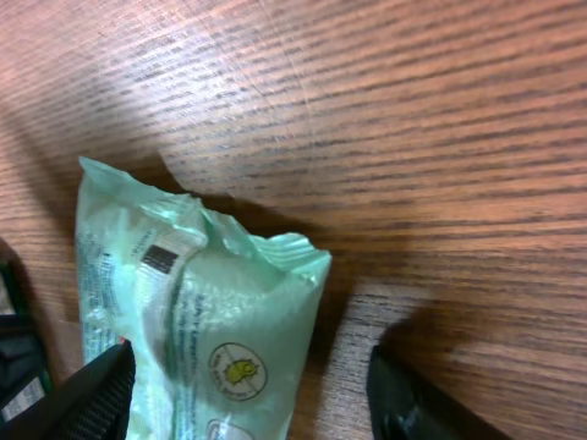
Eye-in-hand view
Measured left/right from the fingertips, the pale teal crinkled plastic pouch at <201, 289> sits 0.011 m left.
